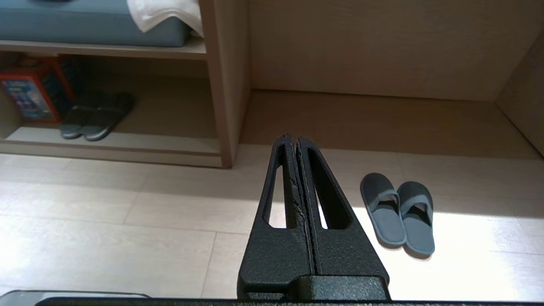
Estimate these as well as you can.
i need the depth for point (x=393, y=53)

1.168 metres

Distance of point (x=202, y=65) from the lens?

1.252 metres

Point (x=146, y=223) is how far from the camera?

0.828 metres

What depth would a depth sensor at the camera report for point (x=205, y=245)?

0.782 metres

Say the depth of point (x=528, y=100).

1.097 metres

